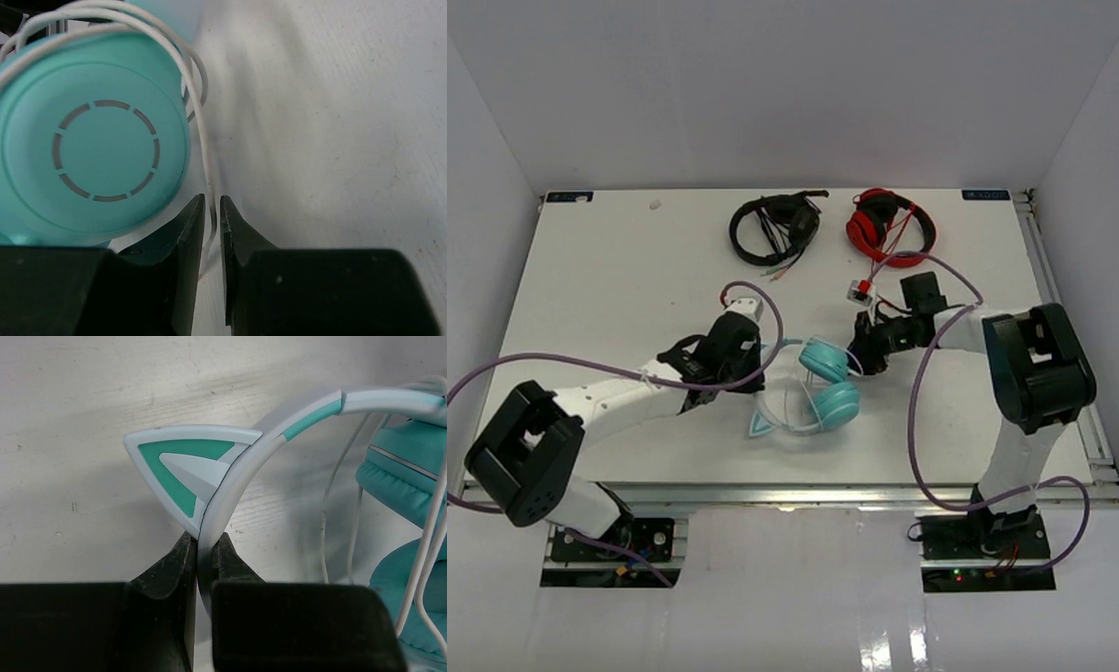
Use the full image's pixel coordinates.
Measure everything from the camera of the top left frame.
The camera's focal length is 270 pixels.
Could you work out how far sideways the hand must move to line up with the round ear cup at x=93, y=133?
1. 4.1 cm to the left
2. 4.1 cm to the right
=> 1.
